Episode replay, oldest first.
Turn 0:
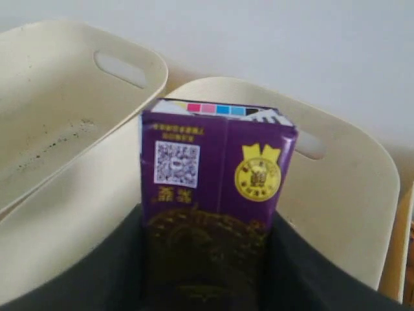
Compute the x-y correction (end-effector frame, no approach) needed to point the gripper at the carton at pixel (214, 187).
2 millimeters right and 30 millimeters up.

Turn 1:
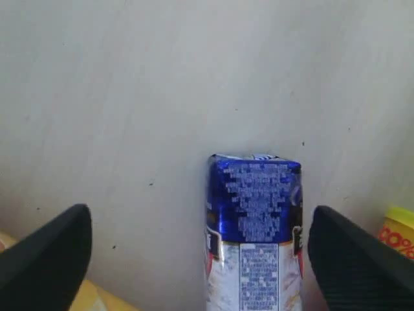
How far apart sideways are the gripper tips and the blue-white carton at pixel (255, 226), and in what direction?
22 millimeters right.

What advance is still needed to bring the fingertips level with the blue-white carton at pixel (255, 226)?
Around 16 millimeters.

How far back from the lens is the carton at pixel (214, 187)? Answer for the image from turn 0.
Around 85 millimeters.

